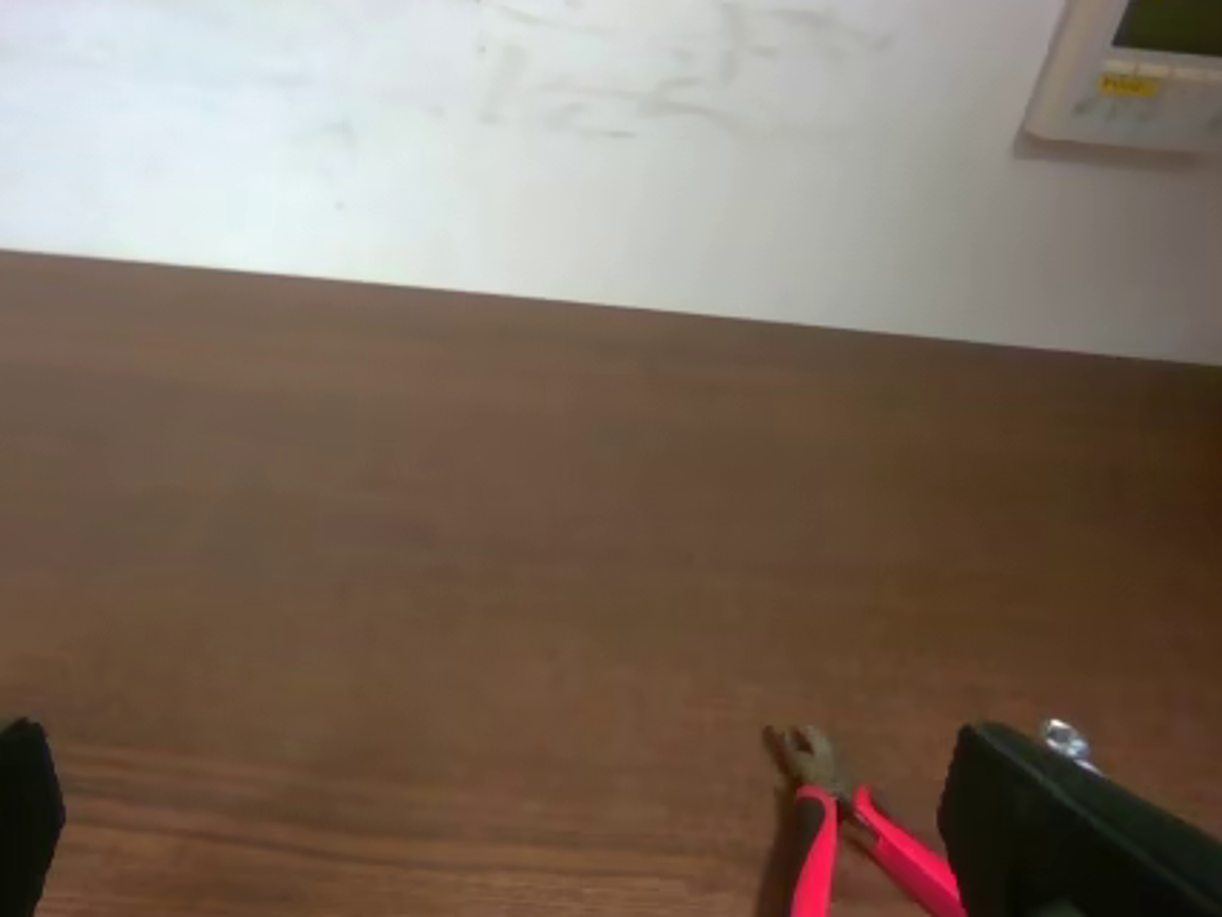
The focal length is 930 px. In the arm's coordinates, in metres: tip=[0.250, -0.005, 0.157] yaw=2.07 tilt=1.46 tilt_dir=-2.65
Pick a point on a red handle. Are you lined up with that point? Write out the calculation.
Red handle: at (909, 861)
Going straight down, the gripper lands: below the image
Error right in the image ≈ 0.141 m
Error up in the image ≈ 0.108 m
Image right, in the arm's axes = (cos(yaw), sin(yaw)) = (cos(2.07), sin(2.07)) = (-0.479, 0.878)
Image up, in the arm's axes = (-sin(yaw), cos(yaw)) = (-0.878, -0.479)
Move = error right × image right + error up × image up = 0.141 × (-0.479, 0.878) + 0.108 × (-0.878, -0.479) = (-0.162, 0.072) m
New position = tip + move = (0.250, -0.005) + (-0.162, 0.072) = (0.088, 0.067) m
Length of the move = √((-0.162)² + 0.072²) = 0.177 m
Lined up (within 0.02 m)? 0.177 ≥ 0.02, so no
